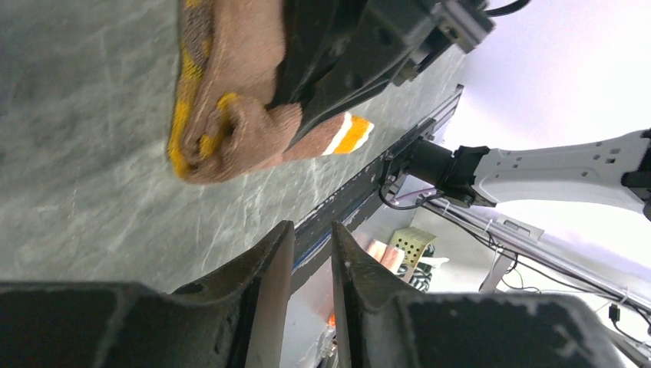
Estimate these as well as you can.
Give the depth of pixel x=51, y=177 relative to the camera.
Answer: approx. 4.9 inches
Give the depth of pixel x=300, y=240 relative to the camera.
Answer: approx. 13.6 inches
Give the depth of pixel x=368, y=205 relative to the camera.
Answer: approx. 19.1 inches
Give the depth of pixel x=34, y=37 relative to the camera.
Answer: approx. 4.0 inches
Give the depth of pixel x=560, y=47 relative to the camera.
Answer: approx. 23.6 inches
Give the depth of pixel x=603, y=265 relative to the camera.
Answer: approx. 28.6 inches
